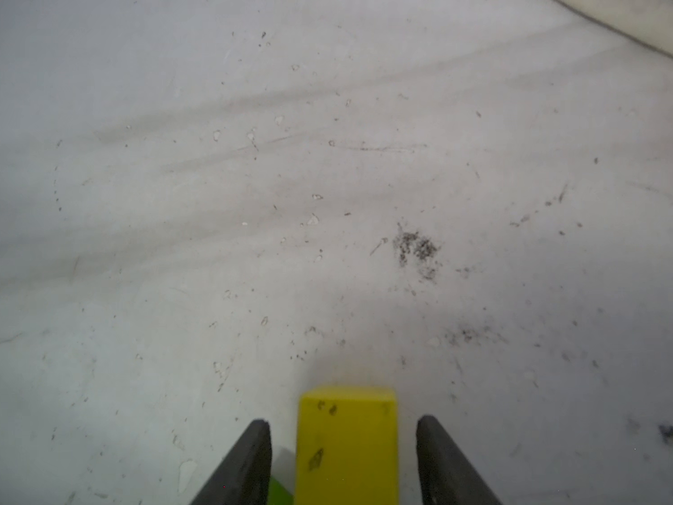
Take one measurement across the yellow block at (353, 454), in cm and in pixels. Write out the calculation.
Real size ≈ 2.9 cm
Edges: (296, 452), (397, 456)
Size in pixels = √((397 − 296)² + (456 − 452)²) = 101 px
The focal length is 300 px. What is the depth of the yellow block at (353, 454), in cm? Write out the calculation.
Distance from the camera = focal length × real size / size in pixels = 300 × 2.9 / 101 = 8.6 cm
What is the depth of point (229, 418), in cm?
12.0
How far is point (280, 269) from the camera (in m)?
0.132
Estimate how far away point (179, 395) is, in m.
0.124
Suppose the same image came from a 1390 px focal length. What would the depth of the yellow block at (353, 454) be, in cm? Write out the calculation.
Distance from the camera = focal length × real size / size in pixels = 1390 × 2.9 / 101 = 39.9 cm
